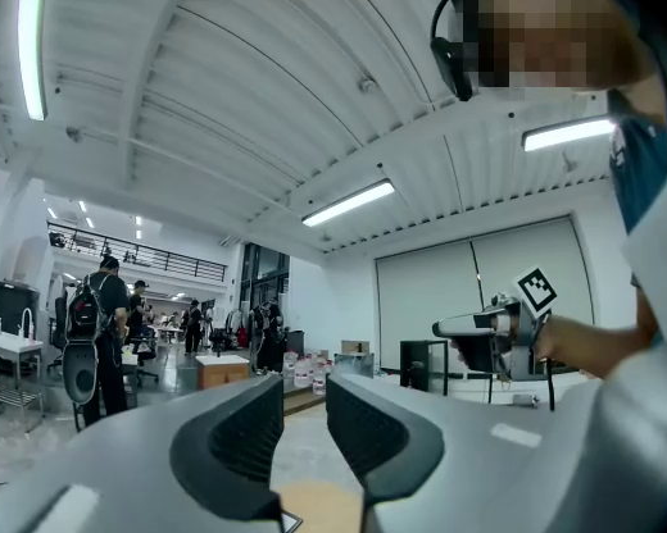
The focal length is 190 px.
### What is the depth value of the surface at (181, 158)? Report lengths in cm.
about 141.0 centimeters

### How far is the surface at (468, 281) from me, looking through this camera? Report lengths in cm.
about 297.0 centimeters

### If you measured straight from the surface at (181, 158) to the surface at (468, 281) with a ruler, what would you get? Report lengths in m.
about 4.221 meters

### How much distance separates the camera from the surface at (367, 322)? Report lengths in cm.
about 360.1 centimeters

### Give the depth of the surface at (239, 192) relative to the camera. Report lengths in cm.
about 231.1 centimeters

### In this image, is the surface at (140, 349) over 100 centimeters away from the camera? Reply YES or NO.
YES

